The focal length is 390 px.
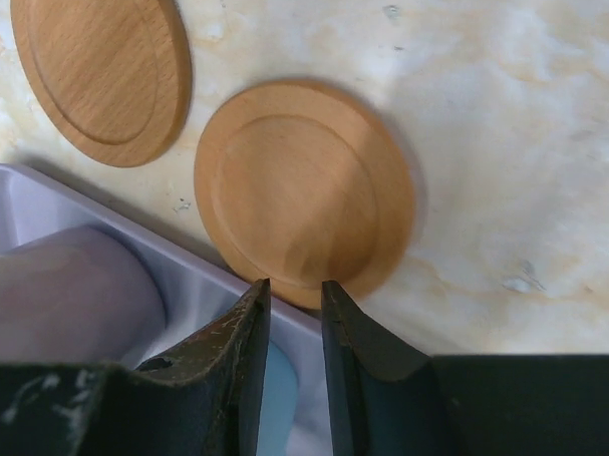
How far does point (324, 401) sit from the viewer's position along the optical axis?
0.19m

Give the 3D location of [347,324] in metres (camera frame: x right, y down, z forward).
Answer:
(0.010, 0.023, 0.095)

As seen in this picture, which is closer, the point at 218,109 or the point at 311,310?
the point at 218,109

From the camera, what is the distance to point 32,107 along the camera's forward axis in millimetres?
195

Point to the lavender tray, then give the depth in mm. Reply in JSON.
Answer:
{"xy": [45, 200], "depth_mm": 217}

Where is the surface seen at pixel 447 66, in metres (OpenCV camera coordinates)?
(0.042, -0.047, 0.113)

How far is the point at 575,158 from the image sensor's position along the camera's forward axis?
11.0 cm

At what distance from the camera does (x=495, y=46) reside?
0.11 metres

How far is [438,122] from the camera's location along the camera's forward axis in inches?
4.75

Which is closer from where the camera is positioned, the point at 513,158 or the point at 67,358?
the point at 513,158

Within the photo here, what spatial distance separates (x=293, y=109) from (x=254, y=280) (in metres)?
0.08

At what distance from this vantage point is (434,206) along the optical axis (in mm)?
132

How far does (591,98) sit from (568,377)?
0.10 meters

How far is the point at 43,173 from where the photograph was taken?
0.20m

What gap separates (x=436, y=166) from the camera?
0.13m

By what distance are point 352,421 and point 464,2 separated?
10.8 cm

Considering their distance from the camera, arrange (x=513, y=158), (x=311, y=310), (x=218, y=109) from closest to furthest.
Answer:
(x=513, y=158), (x=218, y=109), (x=311, y=310)

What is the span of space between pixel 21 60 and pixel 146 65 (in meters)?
0.07
